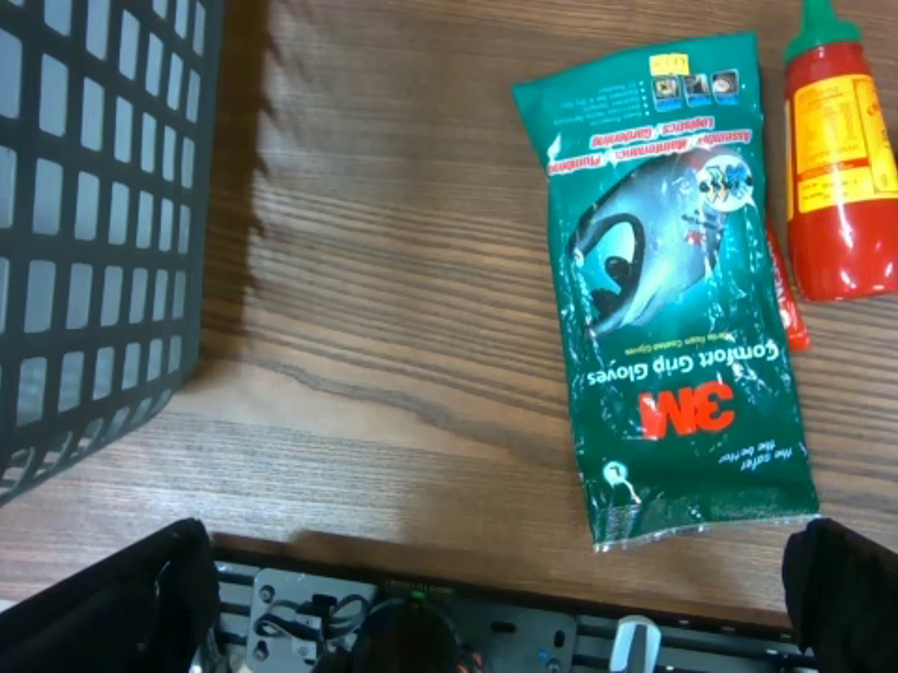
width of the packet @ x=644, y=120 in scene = 12.5 cm
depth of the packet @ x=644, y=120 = 33.9 cm
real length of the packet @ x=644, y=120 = 28.3 cm
